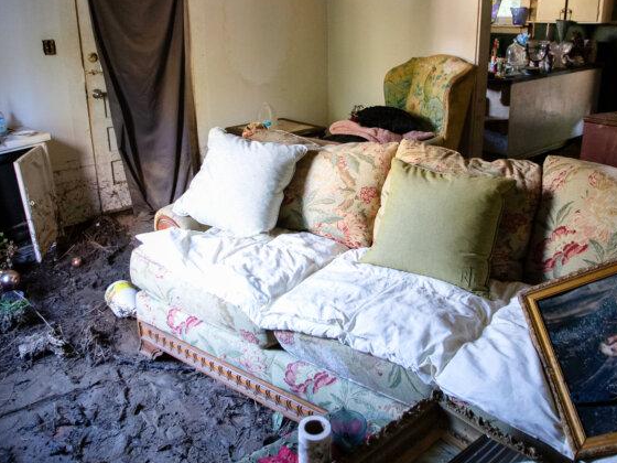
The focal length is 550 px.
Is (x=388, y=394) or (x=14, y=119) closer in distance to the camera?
(x=388, y=394)

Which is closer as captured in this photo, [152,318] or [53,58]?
[152,318]

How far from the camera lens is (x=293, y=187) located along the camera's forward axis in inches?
101

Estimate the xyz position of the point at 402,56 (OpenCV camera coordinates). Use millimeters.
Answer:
(770, -1436, 4390)

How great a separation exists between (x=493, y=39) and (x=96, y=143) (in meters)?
5.03

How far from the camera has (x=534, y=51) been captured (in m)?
5.05

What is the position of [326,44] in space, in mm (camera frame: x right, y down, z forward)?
(170, -1757, 5016)

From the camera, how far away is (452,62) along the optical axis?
150 inches

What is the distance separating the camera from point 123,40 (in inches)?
152

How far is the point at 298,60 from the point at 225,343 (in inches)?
131

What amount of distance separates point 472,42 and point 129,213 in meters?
2.87

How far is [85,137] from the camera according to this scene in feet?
13.1

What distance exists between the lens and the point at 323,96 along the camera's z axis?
203 inches

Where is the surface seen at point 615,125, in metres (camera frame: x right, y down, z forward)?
(1.80, -0.63, 3.18)

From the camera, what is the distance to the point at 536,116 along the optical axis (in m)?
4.74

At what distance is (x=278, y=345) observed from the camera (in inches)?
81.3

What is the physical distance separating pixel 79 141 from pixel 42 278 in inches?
46.0

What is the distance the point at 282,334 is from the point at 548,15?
6.12m

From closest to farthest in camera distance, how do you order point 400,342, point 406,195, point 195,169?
point 400,342 → point 406,195 → point 195,169

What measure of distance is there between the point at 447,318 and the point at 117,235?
275 cm

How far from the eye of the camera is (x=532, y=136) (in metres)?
4.78

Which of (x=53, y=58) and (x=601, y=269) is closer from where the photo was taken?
(x=601, y=269)

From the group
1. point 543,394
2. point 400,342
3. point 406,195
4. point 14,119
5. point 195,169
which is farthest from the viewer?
point 195,169
